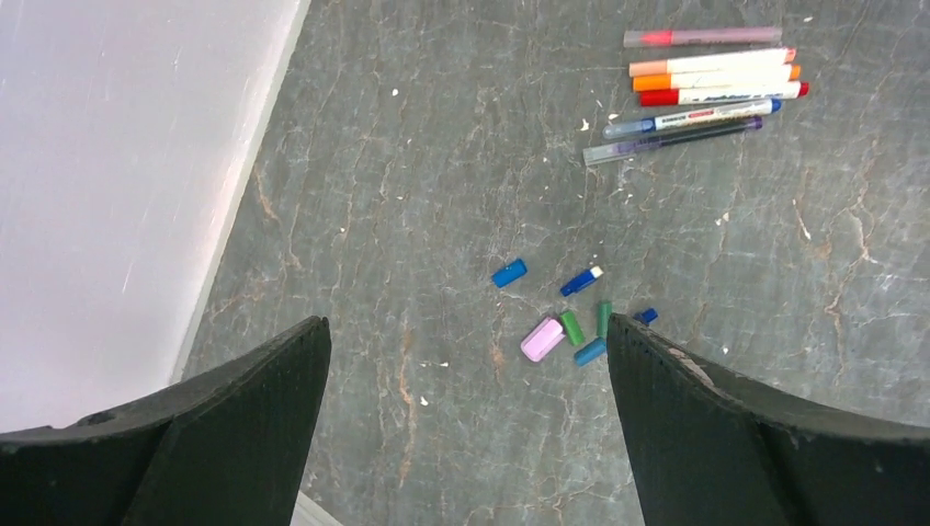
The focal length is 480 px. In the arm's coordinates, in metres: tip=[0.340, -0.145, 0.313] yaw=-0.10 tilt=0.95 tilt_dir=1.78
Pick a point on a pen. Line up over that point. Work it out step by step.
Pen: at (602, 153)
Spot straight below the gripper: (599, 284)
Gap right in the image ≈ 0.005 m
Gap up in the image ≈ 0.114 m
Image right, in the arm's axes = (cos(yaw), sin(yaw)) = (cos(-0.10), sin(-0.10)) = (0.995, -0.100)
Image up, in the arm's axes = (-sin(yaw), cos(yaw)) = (0.100, 0.995)
Move = gap right × image right + gap up × image up = 0.005 × (0.995, -0.100) + 0.114 × (0.100, 0.995) = (0.016, 0.113) m
Goal = tip + move = (0.340, -0.145) + (0.016, 0.113) = (0.356, -0.032) m
Length of the move = √(0.016² + 0.113²) = 0.114 m
Lined up to begin with (within 0.02 m)? 0.114 ≥ 0.02, so no
